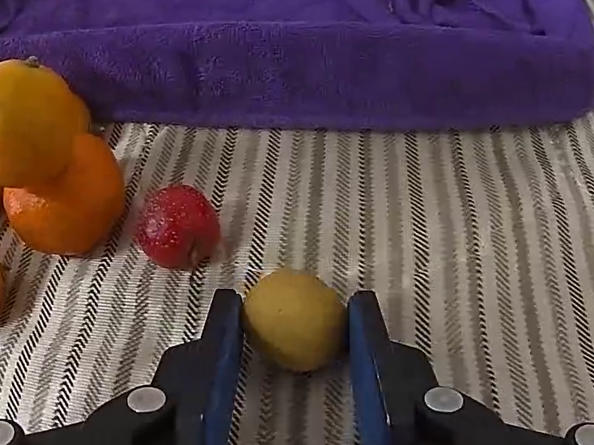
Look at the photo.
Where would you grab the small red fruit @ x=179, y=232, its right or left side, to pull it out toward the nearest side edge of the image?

Left.

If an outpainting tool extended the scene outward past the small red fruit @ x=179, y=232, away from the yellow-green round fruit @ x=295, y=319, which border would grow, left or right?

Left.

